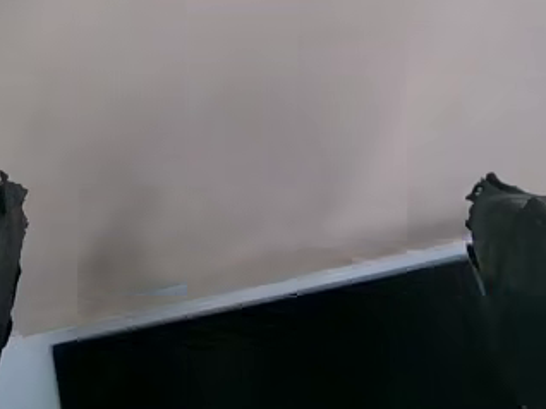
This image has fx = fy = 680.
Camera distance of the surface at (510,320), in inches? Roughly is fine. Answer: 4 in.
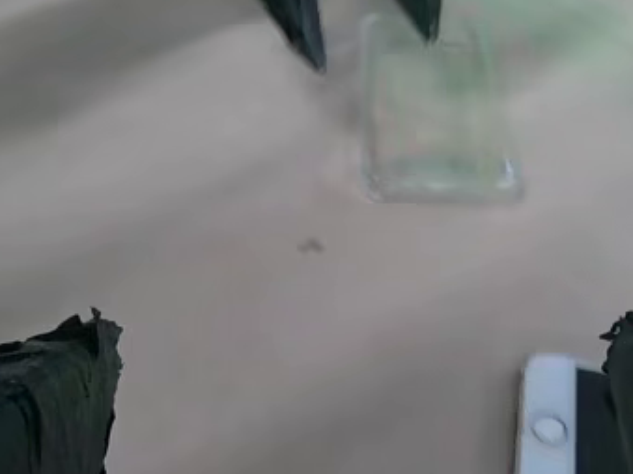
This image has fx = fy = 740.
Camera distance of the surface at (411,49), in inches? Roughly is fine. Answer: 13 in.
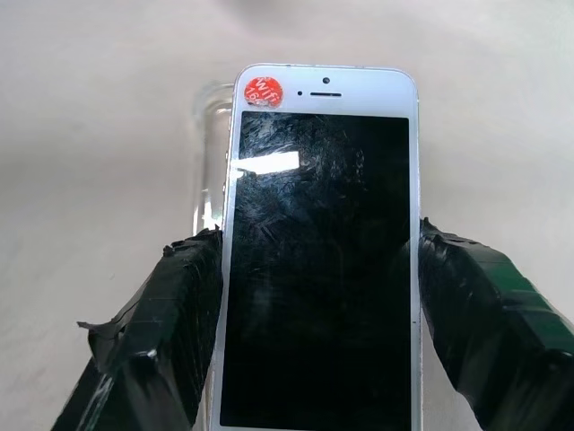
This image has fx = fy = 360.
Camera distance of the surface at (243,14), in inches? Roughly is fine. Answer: 5 in.
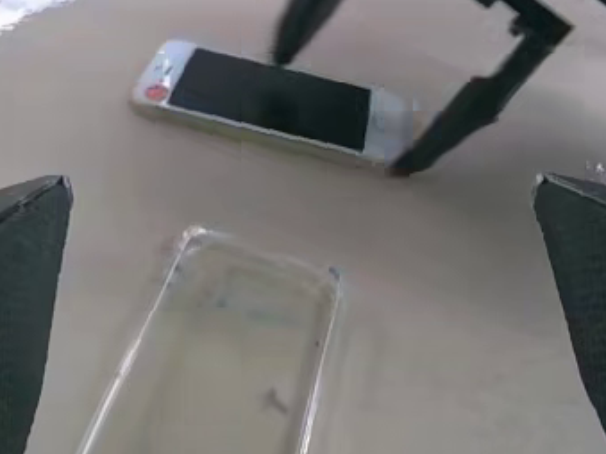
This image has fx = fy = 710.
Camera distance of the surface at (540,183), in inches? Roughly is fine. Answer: 4 in.
